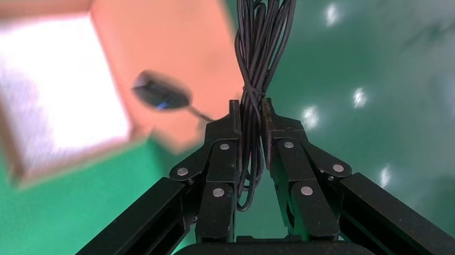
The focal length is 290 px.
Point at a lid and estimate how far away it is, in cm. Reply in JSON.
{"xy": [155, 23], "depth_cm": 45.7}
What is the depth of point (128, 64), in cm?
44.9
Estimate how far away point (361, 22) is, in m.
0.931
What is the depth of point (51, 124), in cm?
40.7
